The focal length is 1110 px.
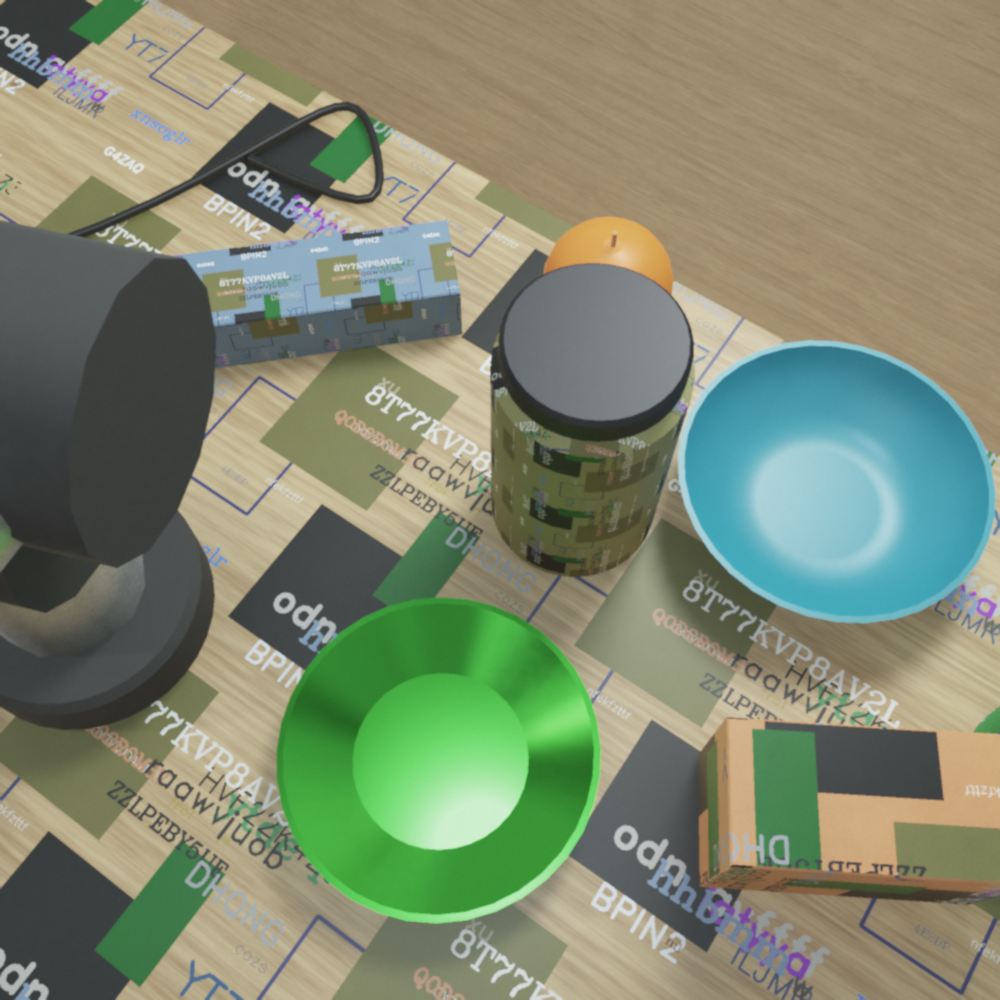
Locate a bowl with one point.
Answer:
(836,481)

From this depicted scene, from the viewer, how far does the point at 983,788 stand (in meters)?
0.44

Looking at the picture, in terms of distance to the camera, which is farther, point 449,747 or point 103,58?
point 103,58

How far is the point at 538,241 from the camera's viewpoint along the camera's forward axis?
642 mm

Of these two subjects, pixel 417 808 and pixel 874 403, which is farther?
pixel 874 403

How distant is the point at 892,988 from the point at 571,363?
0.30 metres

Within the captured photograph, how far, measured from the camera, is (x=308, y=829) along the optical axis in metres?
0.48

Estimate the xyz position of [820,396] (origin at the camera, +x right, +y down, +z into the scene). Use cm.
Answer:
(16.8, -5.4, 58.1)

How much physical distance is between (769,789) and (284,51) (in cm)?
146.5

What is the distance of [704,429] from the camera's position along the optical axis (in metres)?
0.56

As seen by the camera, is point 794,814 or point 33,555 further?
point 794,814

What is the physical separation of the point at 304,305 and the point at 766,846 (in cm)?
34.3

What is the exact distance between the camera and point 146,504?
0.33m

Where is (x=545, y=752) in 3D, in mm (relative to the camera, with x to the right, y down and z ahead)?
(21, 115, 507)

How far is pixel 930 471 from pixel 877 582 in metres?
0.07

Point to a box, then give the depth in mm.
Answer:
(850, 811), 436 mm

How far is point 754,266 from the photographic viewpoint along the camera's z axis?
145.4cm

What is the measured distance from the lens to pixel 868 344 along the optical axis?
140.3 cm

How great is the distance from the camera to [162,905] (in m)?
0.49
